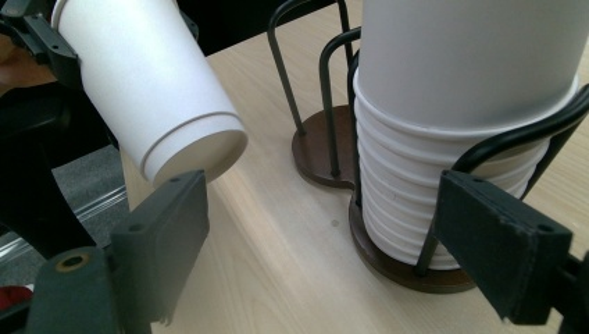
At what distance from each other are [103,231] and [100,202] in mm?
174

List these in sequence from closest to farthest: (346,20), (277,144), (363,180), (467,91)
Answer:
(467,91), (363,180), (346,20), (277,144)

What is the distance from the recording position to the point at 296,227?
0.794ft

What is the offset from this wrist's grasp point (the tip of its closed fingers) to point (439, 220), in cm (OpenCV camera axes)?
(3.8, 1.1, -1.6)

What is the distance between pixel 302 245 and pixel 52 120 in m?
0.341

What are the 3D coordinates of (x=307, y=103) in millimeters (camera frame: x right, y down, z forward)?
(16, -74, 358)

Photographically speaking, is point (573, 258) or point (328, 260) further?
point (328, 260)

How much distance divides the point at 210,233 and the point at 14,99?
353 millimetres

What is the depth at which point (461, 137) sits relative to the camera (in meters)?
0.108

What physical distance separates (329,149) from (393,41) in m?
0.136

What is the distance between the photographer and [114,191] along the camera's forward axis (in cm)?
130.5

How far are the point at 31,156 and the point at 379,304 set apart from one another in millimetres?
422

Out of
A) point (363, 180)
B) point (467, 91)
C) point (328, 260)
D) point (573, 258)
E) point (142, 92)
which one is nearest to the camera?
point (573, 258)

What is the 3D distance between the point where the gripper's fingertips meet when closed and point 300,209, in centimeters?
14.4

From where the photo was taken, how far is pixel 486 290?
0.076 m

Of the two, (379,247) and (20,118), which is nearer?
(379,247)

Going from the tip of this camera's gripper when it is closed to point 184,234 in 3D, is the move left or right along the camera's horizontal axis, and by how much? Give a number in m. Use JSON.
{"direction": "left", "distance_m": 0.039}

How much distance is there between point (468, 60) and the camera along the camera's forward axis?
0.311 feet

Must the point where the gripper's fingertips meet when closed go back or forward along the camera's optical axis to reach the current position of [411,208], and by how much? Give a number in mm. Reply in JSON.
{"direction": "forward", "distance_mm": 40}

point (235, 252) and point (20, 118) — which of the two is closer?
point (235, 252)

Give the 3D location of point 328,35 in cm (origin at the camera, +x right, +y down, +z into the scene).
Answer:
(5.5, -20.7, 47.5)

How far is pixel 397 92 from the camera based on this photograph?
114 mm

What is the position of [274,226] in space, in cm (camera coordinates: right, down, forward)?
(-1.6, 4.9, 24.7)

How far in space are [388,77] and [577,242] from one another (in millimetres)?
185

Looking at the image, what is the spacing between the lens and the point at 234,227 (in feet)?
0.835

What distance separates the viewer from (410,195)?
0.144 m

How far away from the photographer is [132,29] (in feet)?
0.513
